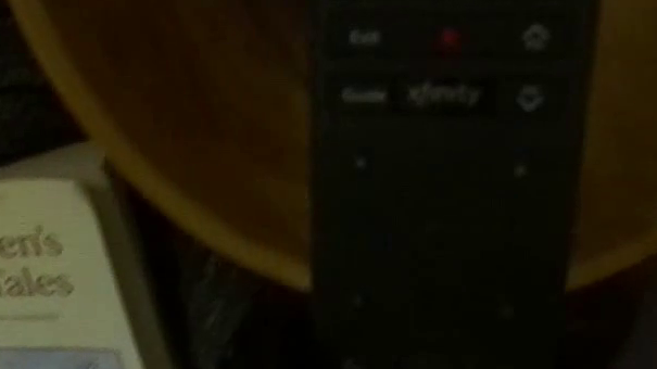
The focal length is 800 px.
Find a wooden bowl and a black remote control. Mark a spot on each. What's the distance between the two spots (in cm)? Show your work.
Wooden bowl: pixel (185, 205), depth ≈ 23.3 cm
Black remote control: pixel (449, 194), depth ≈ 13.1 cm
Offset across the image ≈ 5.5 cm
Depth offset = 23.3 − 13.1 = 10.2 cm
Distance = √(offset across the image² + depth offset²) = √(5.5² + 10.2²) = 11.6 cm
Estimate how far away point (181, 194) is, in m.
0.232
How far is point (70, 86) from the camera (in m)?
0.212
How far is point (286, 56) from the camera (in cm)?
32.5
